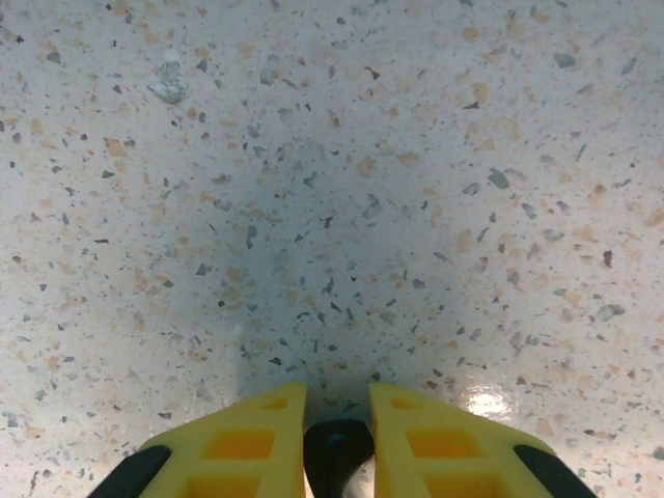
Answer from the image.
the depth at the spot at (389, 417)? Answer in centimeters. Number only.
7.3
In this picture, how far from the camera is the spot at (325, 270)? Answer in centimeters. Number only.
9.0
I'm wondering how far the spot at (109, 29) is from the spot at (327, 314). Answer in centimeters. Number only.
7.7
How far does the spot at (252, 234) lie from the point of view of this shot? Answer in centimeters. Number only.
9.0
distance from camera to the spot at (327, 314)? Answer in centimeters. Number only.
9.2
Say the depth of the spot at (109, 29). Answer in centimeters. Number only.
8.5
